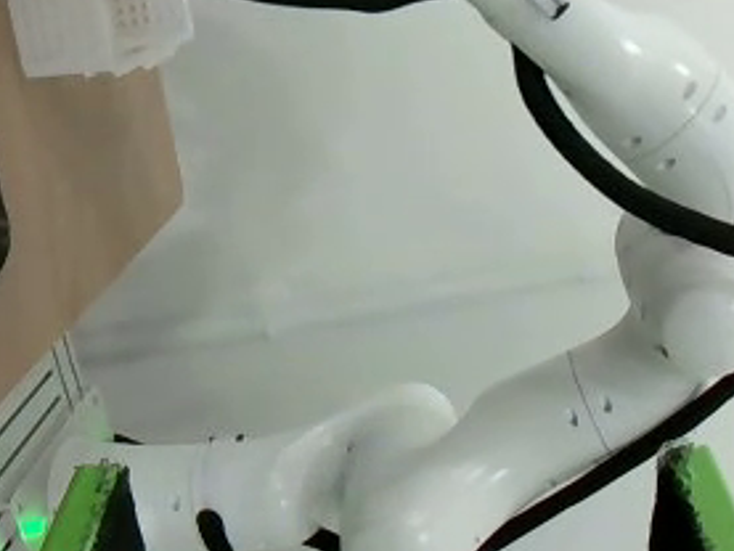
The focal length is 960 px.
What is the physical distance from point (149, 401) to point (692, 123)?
1.43 m

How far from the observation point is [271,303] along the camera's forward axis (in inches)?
67.87

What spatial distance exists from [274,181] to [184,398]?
1.610 ft

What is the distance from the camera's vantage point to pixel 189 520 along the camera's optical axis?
0.91 metres

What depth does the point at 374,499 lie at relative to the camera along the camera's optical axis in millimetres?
856

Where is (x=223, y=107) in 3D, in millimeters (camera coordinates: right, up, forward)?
(-242, 282, 1589)

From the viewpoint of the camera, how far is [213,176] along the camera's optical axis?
1.65m

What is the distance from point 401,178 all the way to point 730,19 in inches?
23.66

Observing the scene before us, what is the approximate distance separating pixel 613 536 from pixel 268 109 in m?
0.99

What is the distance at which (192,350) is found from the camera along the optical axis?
178.5cm

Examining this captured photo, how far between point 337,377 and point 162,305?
35.1cm

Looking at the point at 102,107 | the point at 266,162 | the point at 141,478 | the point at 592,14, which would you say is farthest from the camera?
the point at 266,162

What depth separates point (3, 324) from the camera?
589 millimetres

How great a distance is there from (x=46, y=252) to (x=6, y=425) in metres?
0.23

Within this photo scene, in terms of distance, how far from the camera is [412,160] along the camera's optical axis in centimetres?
158.7

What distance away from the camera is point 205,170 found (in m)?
1.65

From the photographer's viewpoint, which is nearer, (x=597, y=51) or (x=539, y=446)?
(x=597, y=51)

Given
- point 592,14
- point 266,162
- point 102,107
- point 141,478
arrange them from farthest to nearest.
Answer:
point 266,162 > point 141,478 > point 102,107 > point 592,14

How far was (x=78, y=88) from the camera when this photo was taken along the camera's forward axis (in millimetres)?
752

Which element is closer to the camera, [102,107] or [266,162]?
[102,107]

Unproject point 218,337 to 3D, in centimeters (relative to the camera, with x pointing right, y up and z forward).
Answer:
(-27.4, -11.7, 176.4)

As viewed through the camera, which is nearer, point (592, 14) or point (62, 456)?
point (592, 14)

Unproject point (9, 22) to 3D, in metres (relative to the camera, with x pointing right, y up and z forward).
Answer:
(-0.255, 0.176, 0.632)
